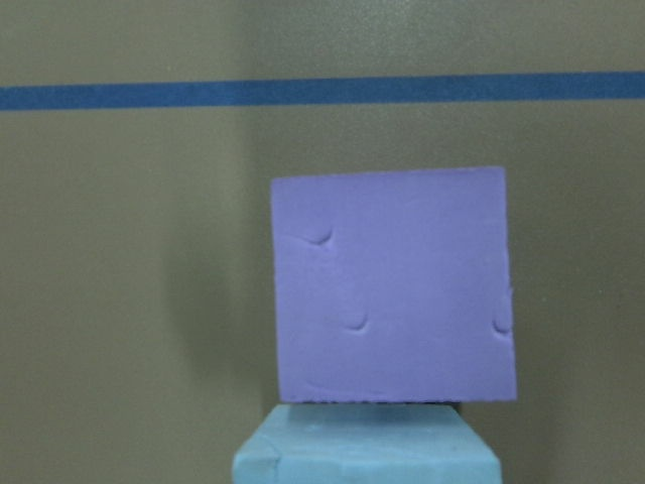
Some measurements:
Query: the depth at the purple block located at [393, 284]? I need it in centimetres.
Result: About 12.2 cm
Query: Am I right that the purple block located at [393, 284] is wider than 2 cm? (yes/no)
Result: Yes
